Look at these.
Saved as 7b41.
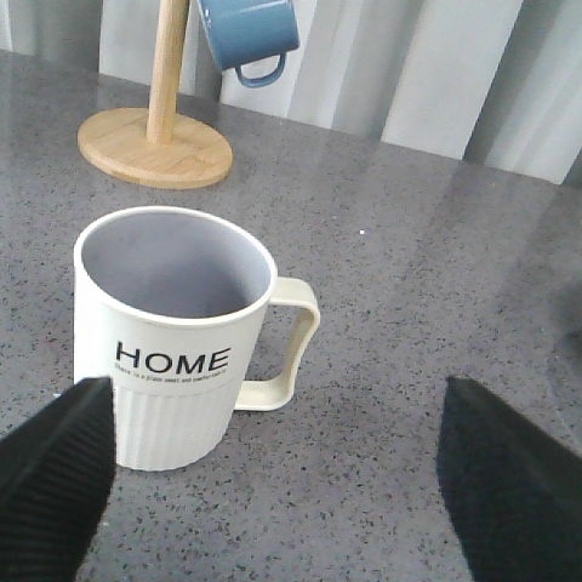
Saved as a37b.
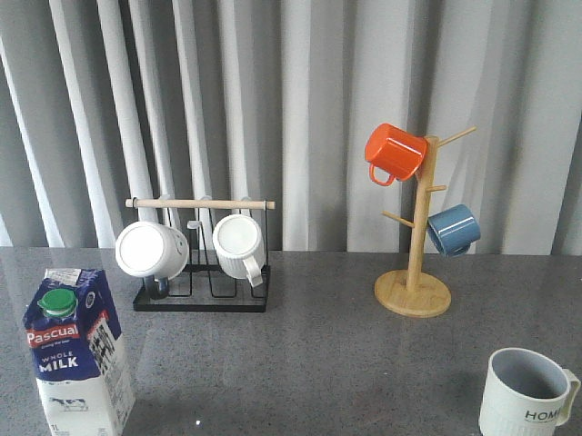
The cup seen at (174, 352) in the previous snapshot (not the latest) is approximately 10cm in width.
